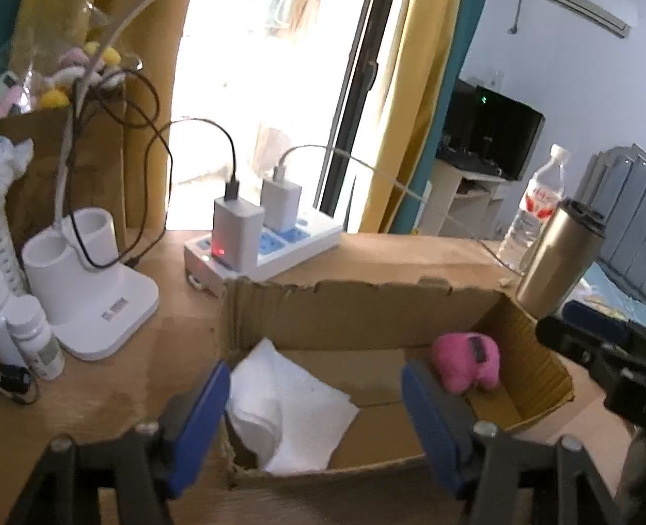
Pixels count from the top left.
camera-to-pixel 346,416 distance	203 millimeters
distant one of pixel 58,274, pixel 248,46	pixel 248,46
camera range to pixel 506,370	257 millimeters
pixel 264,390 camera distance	163 millimeters
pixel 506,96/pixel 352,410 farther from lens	pixel 506,96
